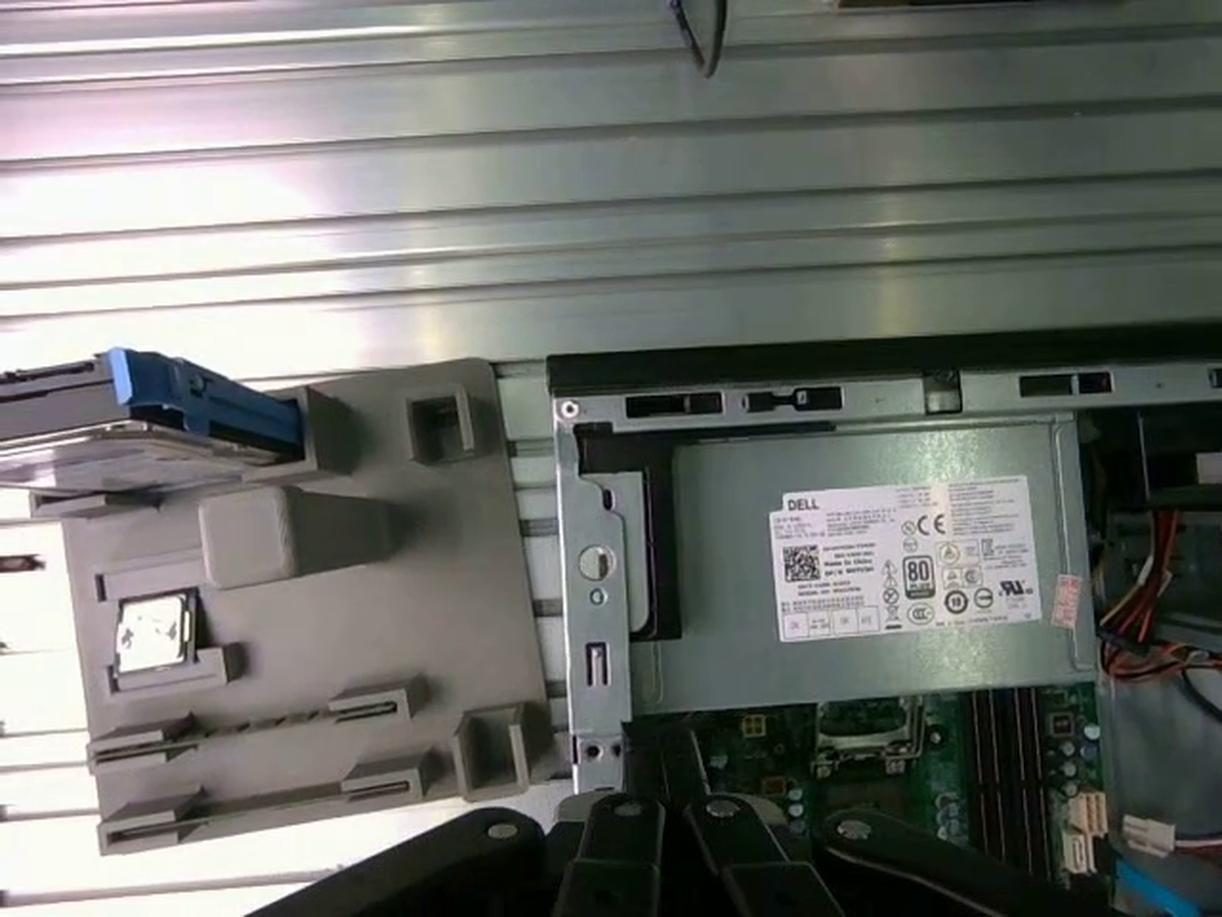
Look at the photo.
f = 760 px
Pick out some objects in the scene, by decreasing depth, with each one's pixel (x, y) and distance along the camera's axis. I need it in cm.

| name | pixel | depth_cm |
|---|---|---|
| gray plastic tray | [409, 673] | 36.2 |
| green motherboard | [1007, 774] | 35.1 |

